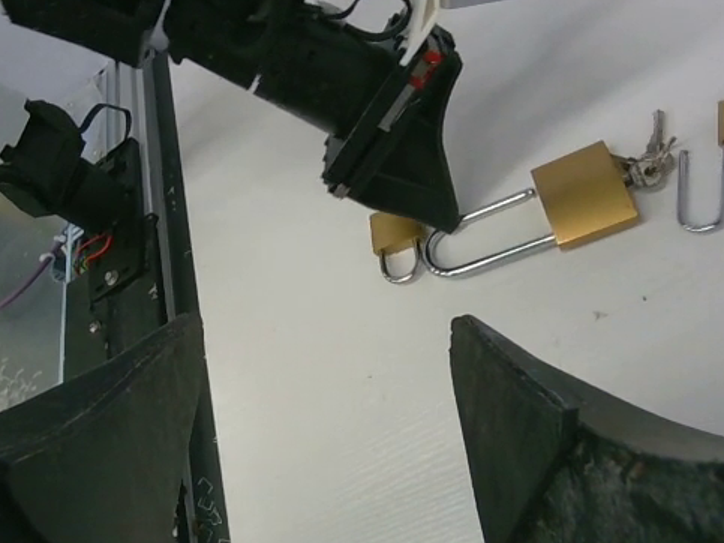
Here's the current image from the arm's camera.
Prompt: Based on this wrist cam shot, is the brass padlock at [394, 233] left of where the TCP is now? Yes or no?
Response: No

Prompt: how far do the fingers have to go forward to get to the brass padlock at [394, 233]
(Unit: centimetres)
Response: I'd say 18.8 cm.

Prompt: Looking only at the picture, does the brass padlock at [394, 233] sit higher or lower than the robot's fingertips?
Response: In the picture, the brass padlock at [394, 233] appears higher than the robot's fingertips.

